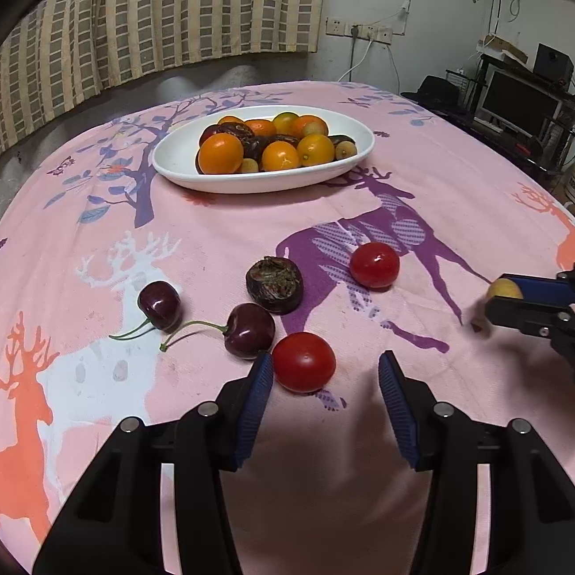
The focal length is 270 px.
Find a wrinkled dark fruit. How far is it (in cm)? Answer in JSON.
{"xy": [275, 282], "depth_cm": 15.4}
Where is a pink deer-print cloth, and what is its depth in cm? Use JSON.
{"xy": [327, 498], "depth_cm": 9.8}
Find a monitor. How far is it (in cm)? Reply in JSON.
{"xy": [513, 100], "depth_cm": 88.1}
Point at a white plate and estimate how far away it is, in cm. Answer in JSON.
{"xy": [174, 154], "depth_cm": 25.8}
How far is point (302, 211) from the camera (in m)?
0.220
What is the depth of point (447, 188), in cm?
27.6
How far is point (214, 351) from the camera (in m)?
0.141
